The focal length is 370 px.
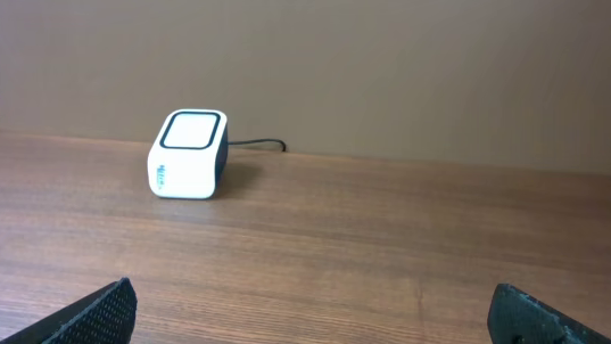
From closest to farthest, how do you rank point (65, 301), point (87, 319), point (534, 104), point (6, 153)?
1. point (87, 319)
2. point (65, 301)
3. point (534, 104)
4. point (6, 153)

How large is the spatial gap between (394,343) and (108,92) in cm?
60.7

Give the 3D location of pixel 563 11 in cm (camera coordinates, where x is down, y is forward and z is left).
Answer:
(-22.1, 49.3, -35.6)

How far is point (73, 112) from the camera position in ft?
2.21

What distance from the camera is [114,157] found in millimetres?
614

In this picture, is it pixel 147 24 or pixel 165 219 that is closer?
pixel 165 219

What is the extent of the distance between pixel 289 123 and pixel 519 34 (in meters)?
0.37

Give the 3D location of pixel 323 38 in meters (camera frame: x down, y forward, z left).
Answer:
(-0.203, 0.555, -0.028)

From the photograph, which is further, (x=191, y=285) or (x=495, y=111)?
(x=495, y=111)

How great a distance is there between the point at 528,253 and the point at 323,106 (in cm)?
35.4

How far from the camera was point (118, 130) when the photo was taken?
0.68 meters

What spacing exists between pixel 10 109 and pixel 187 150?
1.480 feet

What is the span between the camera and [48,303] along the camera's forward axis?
0.33m

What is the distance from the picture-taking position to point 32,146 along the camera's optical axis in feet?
2.14

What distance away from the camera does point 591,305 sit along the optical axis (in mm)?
340

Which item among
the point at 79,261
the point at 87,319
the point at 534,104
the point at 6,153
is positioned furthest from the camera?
the point at 6,153

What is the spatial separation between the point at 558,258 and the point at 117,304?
45.4 cm

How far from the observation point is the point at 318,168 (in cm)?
59.2

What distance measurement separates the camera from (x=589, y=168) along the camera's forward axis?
586 mm

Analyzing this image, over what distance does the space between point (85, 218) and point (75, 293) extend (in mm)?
137

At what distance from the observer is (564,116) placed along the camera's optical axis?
55.6cm

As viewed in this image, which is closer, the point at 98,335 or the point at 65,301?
the point at 98,335

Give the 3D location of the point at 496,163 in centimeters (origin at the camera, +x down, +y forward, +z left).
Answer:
(-1.4, 60.4, -31.8)
